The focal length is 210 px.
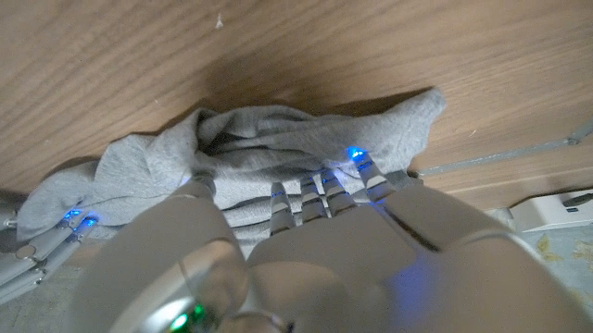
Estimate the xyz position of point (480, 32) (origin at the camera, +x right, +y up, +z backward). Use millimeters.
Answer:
(98, 66, -107)

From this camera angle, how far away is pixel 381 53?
0.113m

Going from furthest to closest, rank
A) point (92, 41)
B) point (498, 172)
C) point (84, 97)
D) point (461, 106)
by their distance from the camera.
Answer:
point (498, 172) → point (461, 106) → point (84, 97) → point (92, 41)

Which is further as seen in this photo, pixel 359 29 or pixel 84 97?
pixel 84 97

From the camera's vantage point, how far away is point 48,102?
0.128 meters

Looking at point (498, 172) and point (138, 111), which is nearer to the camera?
point (138, 111)

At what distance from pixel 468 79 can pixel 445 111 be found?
2.8 centimetres

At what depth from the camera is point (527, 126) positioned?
179 mm

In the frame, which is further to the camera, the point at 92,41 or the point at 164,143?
the point at 164,143

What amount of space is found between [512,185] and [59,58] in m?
0.488

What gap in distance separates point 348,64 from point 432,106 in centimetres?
6.4

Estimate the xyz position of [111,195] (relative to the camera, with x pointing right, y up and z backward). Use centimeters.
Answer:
(-16.5, -2.0, -18.9)

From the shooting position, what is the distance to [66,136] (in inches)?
6.09

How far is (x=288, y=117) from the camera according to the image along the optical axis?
13.6cm

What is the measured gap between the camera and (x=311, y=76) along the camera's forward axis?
0.123 meters

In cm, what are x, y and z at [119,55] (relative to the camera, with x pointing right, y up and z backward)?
(-8.8, 5.5, -10.6)

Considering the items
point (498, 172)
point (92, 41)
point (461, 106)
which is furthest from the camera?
point (498, 172)

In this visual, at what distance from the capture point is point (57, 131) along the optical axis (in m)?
0.151

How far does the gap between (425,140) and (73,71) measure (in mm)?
221

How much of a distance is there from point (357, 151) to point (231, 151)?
8.8 centimetres

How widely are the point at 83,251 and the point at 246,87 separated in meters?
0.688

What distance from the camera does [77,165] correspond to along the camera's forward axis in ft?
0.572

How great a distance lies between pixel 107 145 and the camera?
0.163 m
